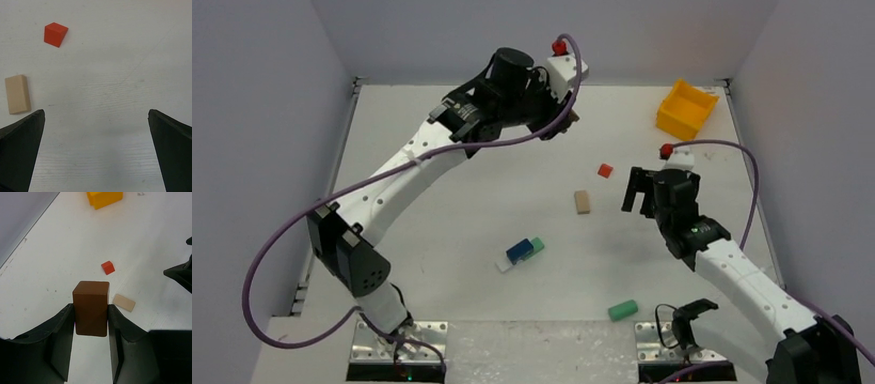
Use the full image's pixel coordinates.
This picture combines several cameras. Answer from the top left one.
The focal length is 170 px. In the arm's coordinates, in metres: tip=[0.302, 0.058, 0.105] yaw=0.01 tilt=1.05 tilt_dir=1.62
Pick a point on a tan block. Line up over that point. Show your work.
Tan block: at (16, 93)
Where the gripper would land: (104, 114)
Gap right in the image: about -0.133 m
Gap up in the image: about 0.030 m
Image right, in the arm's axes = (cos(yaw), sin(yaw)) = (cos(0.01), sin(0.01)) = (1.000, 0.010)
Image up, in the arm's axes = (-sin(yaw), cos(yaw)) = (-0.010, 1.000)
Move = gap right * image right + gap up * image up = -0.133 * (1.000, 0.010) + 0.030 * (-0.010, 1.000) = (-0.133, 0.029) m
New position = tip + move = (0.302, 0.058) + (-0.133, 0.029) = (0.169, 0.087) m
Distance to move = sqrt((-0.133)^2 + 0.029^2) = 0.136 m
Lined up before the move (within 0.02 m)? 0.136 >= 0.02, so no
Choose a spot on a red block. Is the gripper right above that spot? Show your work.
Red block: at (55, 34)
Where the gripper would land: (104, 114)
Gap right in the image: about -0.075 m
Gap up in the image: about 0.124 m
Image right, in the arm's axes = (cos(yaw), sin(yaw)) = (cos(0.01), sin(0.01)) = (1.000, 0.010)
Image up, in the arm's axes = (-sin(yaw), cos(yaw)) = (-0.010, 1.000)
Move = gap right * image right + gap up * image up = -0.075 * (1.000, 0.010) + 0.124 * (-0.010, 1.000) = (-0.076, 0.123) m
New position = tip + move = (0.302, 0.058) + (-0.076, 0.123) = (0.226, 0.181) m
Distance to move = sqrt((-0.076)^2 + 0.123^2) = 0.145 m
Lined up (within 0.02 m)? 0.145 >= 0.02, so no
